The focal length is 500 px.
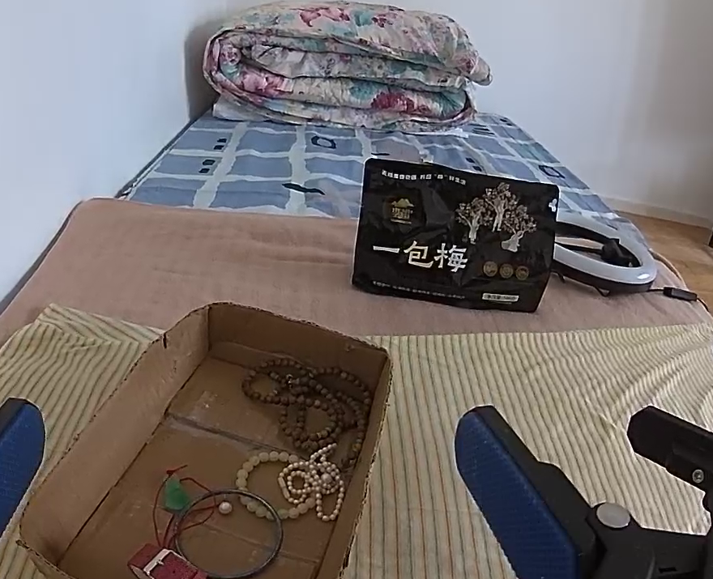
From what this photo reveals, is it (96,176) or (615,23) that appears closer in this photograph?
(96,176)

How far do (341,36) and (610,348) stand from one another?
3.131 feet

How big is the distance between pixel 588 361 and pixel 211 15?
4.471ft

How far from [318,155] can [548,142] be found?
120.5cm

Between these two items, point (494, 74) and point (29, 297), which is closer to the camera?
point (29, 297)

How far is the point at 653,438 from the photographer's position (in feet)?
0.515

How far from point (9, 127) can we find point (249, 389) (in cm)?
39.5

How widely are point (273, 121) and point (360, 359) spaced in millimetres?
982

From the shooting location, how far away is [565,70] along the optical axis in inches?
65.72

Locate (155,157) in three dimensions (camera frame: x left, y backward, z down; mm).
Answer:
(421, -976, -284)

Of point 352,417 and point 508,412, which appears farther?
point 508,412

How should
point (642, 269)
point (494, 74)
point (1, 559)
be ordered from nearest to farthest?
point (1, 559), point (642, 269), point (494, 74)

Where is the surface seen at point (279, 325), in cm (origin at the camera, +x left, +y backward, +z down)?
(6.4, -41.0, 3.0)

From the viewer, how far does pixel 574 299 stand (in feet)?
2.095

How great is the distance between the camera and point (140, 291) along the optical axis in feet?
1.691

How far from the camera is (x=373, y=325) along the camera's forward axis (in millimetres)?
535

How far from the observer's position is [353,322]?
0.532 m

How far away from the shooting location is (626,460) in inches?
15.85

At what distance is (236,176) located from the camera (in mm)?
888

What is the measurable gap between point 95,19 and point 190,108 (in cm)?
63.0

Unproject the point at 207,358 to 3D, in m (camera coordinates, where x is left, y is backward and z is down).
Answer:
(0.132, -0.431, 0.063)

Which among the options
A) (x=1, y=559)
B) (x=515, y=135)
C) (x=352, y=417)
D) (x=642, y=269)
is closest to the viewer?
(x=1, y=559)

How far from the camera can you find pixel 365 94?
1233 millimetres
